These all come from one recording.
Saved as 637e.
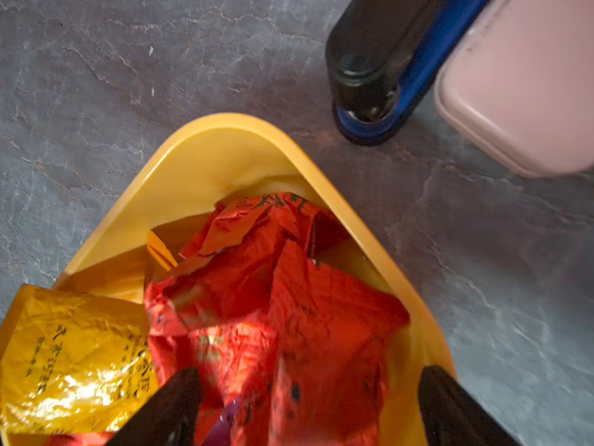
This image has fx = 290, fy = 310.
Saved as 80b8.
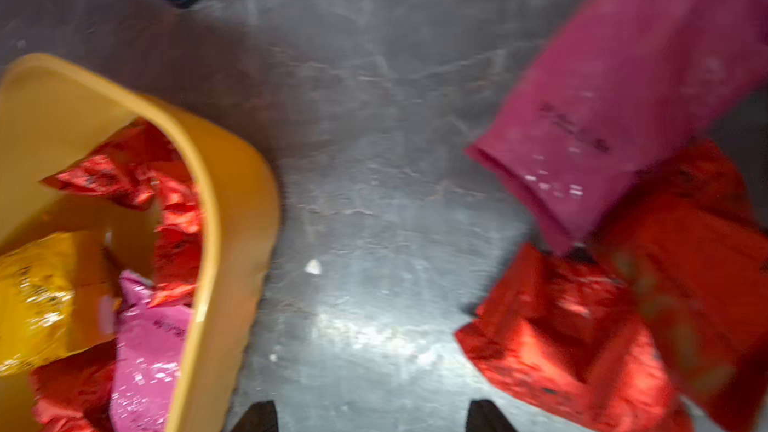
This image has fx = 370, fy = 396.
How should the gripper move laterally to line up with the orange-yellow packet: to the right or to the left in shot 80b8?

left

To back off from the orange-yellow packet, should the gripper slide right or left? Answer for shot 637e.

right

